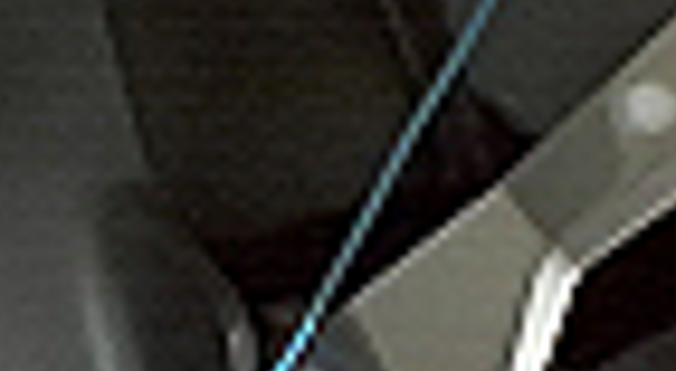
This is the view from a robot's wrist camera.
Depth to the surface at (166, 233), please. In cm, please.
32
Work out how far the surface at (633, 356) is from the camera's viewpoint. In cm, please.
29
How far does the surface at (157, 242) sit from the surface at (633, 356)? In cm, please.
16
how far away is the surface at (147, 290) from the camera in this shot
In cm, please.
32
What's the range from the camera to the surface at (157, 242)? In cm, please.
32
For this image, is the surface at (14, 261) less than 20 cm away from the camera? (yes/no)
No.
